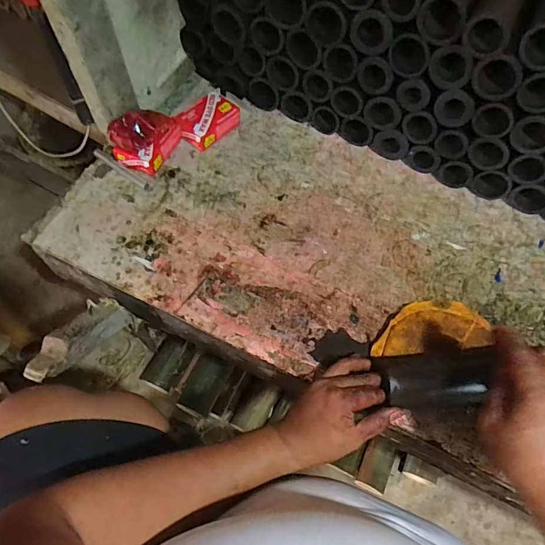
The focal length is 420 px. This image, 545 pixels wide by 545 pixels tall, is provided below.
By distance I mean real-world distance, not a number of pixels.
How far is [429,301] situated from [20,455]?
510 millimetres

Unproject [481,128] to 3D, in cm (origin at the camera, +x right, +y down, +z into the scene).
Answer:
(27.9, -18.9, 57.9)

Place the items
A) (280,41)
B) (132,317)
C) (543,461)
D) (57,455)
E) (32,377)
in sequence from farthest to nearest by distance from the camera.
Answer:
(132,317), (280,41), (32,377), (57,455), (543,461)

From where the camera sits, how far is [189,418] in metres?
0.974

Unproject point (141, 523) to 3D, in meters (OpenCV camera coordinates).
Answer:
(-0.115, 0.220, 0.347)

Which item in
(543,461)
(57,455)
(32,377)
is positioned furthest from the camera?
(32,377)

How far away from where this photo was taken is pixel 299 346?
52.0cm

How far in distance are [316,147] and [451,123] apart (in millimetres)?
205

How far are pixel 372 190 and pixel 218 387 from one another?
53.8 centimetres

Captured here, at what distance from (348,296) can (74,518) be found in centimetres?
39.1

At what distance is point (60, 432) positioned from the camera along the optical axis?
1.398ft

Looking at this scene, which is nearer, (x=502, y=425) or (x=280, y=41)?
(x=502, y=425)

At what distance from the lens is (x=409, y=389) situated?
1.514 ft

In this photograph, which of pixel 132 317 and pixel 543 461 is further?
pixel 132 317

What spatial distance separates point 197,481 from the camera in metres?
0.384

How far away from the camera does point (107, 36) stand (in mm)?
562

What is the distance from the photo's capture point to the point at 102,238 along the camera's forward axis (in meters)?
0.592

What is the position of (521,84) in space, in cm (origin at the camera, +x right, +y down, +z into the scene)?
(29.7, -22.0, 52.0)

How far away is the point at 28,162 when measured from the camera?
4.228 ft

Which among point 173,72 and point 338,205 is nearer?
point 338,205

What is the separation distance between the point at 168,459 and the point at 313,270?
0.305 metres

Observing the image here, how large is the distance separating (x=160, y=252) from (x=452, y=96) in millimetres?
439

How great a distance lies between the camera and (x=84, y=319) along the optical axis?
598 mm
